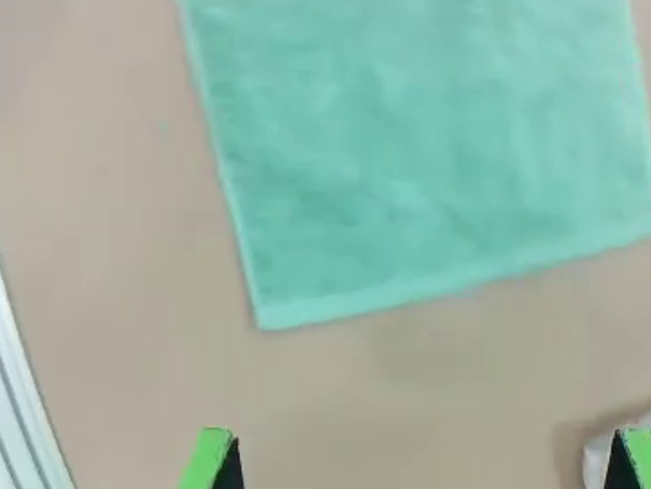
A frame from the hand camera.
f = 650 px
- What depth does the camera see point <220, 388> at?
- Approx. 0.437m.
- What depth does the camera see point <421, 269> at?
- Approx. 0.452m.
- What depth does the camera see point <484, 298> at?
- Approx. 0.465m.
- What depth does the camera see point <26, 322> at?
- Approx. 0.408m.
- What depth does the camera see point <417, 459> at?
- Approx. 0.469m.
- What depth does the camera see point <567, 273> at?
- Approx. 0.476m.
